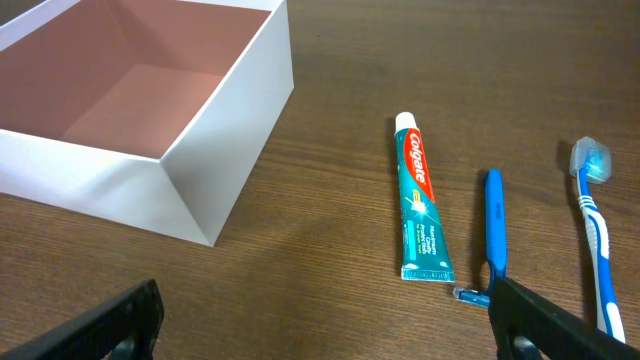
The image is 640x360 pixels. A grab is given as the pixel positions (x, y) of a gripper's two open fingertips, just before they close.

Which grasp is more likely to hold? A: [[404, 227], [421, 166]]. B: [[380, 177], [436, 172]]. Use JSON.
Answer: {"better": "B", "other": "too_narrow"}

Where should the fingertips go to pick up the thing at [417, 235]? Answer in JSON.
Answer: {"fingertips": [[383, 187], [441, 189]]}

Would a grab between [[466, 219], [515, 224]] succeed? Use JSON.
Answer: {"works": true}

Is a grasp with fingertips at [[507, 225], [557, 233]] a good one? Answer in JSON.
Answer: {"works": false, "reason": "misses"}

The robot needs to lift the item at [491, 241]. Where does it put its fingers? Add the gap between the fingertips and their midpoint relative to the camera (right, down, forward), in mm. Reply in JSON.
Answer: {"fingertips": [[467, 216], [515, 228]], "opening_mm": 33, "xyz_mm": [125, 31, 233]}

